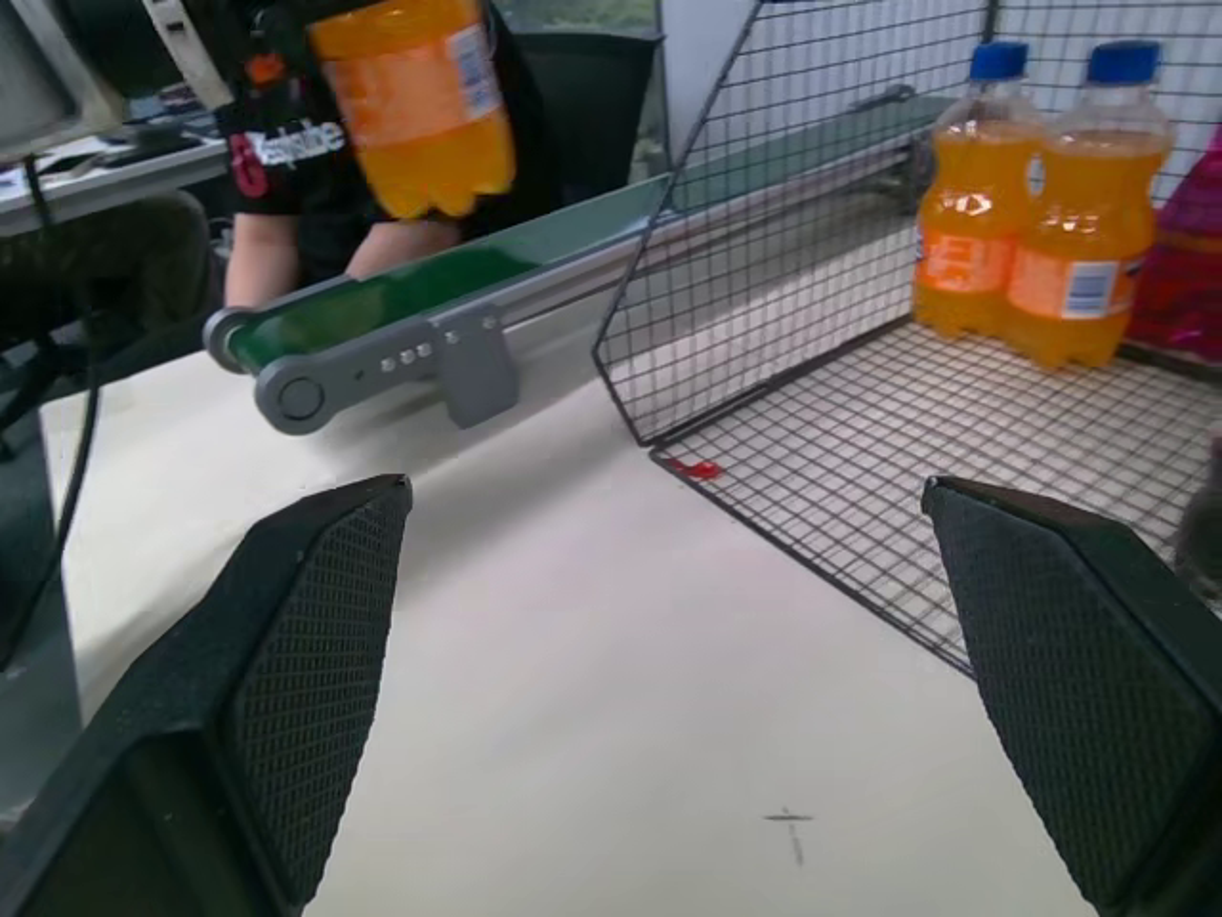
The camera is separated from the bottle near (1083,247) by 37.5 centimeters.
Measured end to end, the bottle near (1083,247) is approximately 15.7 centimeters.
